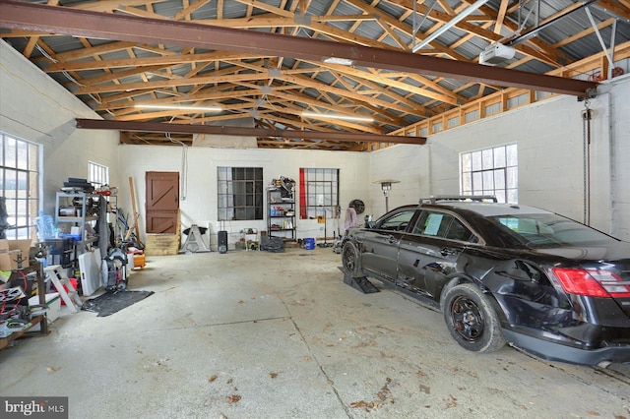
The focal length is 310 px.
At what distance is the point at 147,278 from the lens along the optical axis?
220 inches

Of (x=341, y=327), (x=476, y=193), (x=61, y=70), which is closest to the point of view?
(x=341, y=327)

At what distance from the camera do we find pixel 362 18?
16.4 feet

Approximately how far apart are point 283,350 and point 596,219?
16.5 ft

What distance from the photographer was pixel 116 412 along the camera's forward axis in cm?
193

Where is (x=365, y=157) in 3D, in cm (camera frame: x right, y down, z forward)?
(175, -178, 1077)

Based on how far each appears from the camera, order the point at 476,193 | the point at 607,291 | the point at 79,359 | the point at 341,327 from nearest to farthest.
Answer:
the point at 607,291, the point at 79,359, the point at 341,327, the point at 476,193

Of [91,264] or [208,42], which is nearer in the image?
[208,42]

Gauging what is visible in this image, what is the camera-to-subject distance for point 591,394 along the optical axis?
6.91ft

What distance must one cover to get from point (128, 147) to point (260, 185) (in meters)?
3.83

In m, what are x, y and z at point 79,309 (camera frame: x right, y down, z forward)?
(-2.92, 1.24, 3.87)

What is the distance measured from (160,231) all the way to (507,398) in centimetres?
907

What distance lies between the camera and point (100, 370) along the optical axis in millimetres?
2438

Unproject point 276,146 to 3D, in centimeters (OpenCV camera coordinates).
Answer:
(-154, -251, 1237)

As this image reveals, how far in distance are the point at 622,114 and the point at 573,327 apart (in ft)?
13.7

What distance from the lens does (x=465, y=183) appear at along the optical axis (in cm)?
720

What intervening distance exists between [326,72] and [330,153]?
3.40 meters

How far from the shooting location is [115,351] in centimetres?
275

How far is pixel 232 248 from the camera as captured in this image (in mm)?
9352

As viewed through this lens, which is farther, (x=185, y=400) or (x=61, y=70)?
(x=61, y=70)

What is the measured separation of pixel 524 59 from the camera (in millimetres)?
5395

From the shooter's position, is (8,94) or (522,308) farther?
(8,94)

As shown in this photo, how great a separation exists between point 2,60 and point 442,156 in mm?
8121
